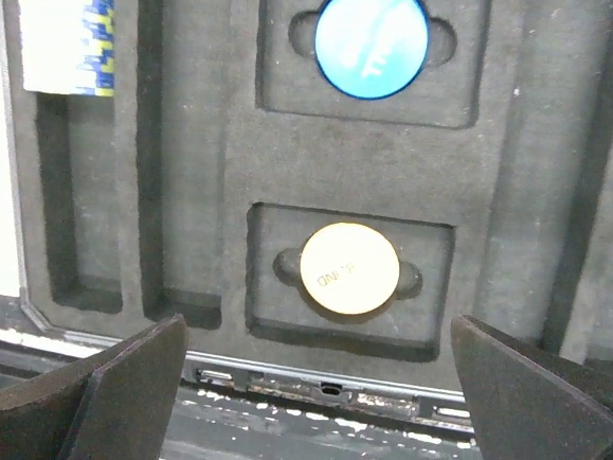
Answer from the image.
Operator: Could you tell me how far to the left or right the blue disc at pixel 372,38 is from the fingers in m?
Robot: 0.024m right
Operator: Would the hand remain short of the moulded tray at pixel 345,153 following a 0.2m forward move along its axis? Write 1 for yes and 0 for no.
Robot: 0
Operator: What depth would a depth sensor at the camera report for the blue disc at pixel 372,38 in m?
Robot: about 0.198m
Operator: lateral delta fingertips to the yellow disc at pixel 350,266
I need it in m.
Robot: 0.015m right
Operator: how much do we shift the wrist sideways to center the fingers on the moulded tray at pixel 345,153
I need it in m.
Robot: 0.012m right
